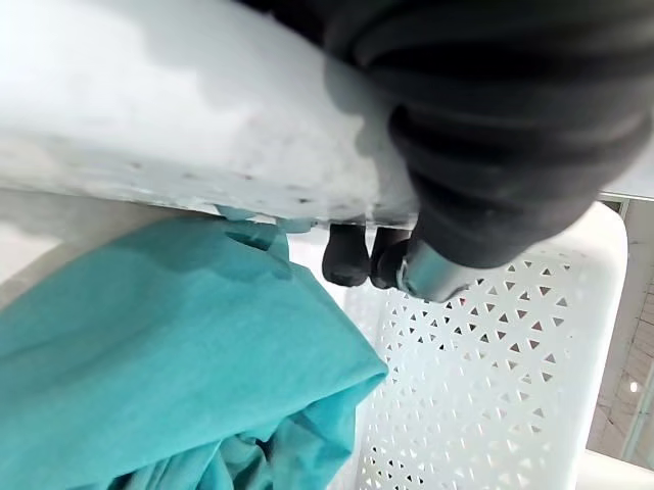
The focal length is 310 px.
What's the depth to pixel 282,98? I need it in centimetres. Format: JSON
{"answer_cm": 4.9}
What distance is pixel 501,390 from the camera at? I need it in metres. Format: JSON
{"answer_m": 0.177}
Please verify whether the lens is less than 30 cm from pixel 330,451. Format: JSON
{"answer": true}
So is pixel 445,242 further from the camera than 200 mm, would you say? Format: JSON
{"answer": false}
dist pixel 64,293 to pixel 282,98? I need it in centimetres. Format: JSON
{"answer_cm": 12.2}
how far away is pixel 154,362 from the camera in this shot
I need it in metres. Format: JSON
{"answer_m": 0.115}
